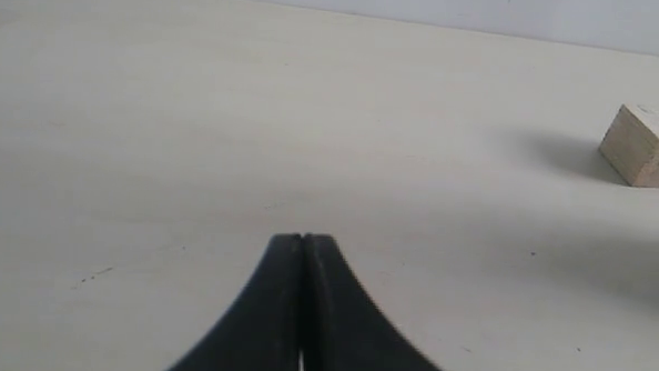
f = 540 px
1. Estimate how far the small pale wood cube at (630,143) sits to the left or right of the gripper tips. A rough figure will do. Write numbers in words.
Right twenty-seven centimetres.
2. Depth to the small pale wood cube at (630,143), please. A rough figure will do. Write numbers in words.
Forty-five centimetres.
